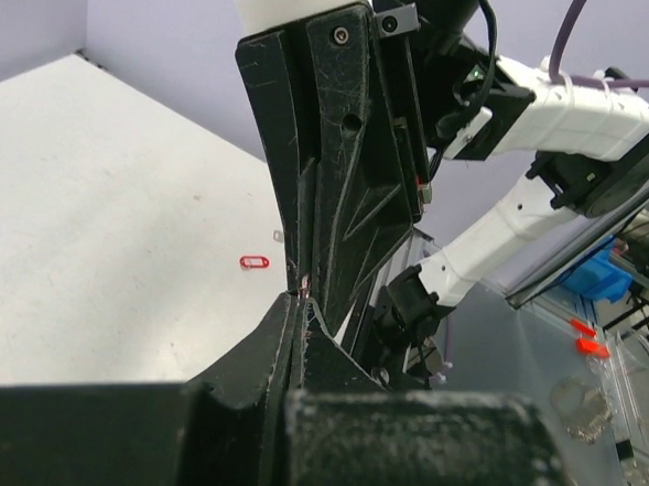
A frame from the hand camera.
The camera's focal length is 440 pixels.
Judging by eye, point (534, 352) is 834 millimeters from the camera.
Judging by eye, point (179, 335) is 552 millimeters from the camera.
Judging by eye, point (236, 130) is 899 millimeters from the camera.
Judging by eye, point (82, 166) is 670 millimeters from the camera.
Judging by eye, point (277, 267) is 701 millimeters from the camera.
